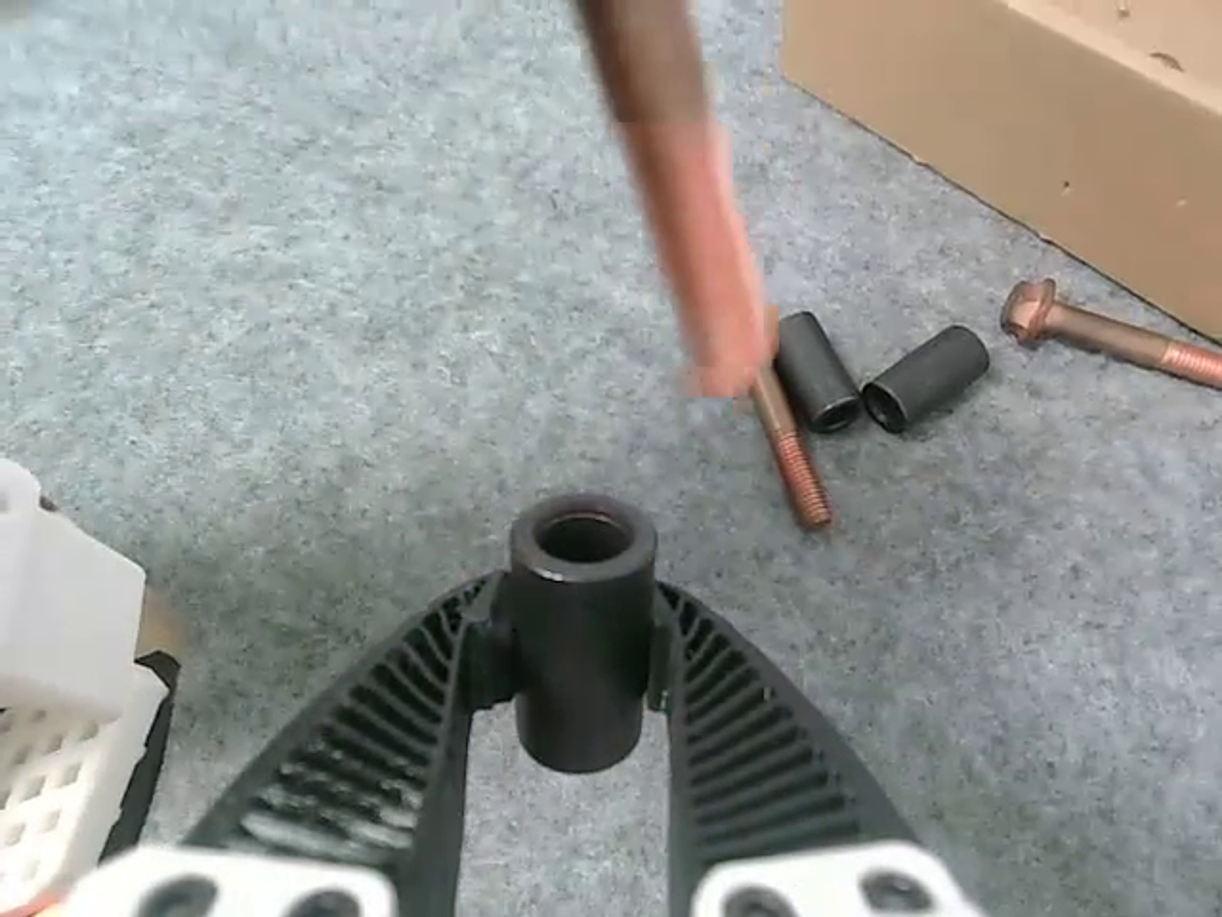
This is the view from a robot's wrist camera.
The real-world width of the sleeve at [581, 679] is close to 2.5 centimeters.
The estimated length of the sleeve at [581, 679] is 4.1 centimeters.
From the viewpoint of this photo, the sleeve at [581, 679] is 11.7 centimeters away.
